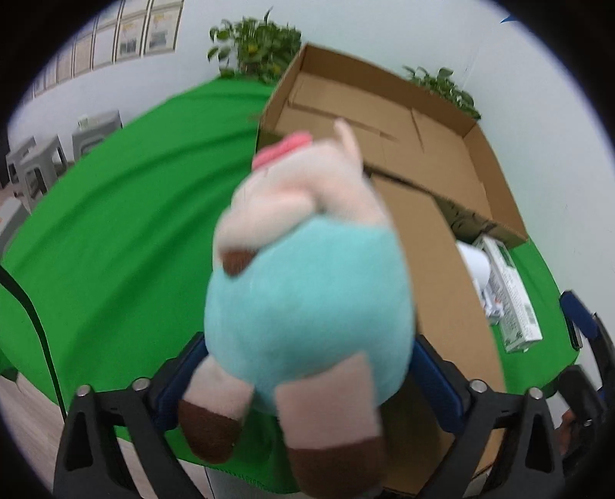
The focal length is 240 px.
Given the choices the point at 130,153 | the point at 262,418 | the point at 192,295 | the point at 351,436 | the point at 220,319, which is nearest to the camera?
the point at 351,436

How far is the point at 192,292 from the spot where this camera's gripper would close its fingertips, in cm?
10.1

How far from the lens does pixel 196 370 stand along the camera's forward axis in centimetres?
8.3

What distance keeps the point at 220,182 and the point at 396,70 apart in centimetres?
124.8

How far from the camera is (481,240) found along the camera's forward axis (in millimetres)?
280

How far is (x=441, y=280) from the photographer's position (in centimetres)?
14.9

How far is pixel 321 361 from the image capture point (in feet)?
0.237

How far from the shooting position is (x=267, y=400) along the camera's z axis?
0.080 metres

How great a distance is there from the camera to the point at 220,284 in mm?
86

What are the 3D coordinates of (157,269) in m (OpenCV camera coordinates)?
(-0.129, 0.004, 0.171)

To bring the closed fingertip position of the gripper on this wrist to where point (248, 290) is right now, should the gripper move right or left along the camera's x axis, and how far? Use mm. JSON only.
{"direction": "left", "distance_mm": 20}

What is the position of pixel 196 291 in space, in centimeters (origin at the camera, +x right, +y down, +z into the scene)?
(-8.9, 2.1, 17.2)

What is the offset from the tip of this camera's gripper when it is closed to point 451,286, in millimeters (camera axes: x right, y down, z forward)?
(103, -19, 18)

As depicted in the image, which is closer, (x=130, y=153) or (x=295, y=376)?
(x=295, y=376)

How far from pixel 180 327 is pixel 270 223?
12.5 cm

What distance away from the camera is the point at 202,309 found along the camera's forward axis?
16.5 cm

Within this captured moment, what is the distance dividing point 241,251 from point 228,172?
238mm

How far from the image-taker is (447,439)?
77 mm

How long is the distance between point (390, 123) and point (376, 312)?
41.0 cm

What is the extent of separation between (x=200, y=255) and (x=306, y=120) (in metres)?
0.242

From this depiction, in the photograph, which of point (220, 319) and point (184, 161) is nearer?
point (220, 319)

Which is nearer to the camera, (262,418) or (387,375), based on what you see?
(387,375)

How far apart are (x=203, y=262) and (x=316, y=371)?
15.2cm

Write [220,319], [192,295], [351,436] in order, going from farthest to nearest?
[192,295]
[220,319]
[351,436]

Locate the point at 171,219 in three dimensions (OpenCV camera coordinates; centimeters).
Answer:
(-13.9, -4.6, 20.7)

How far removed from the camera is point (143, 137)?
303mm

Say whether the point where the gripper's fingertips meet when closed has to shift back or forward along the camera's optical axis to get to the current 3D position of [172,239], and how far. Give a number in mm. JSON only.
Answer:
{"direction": "forward", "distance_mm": 62}
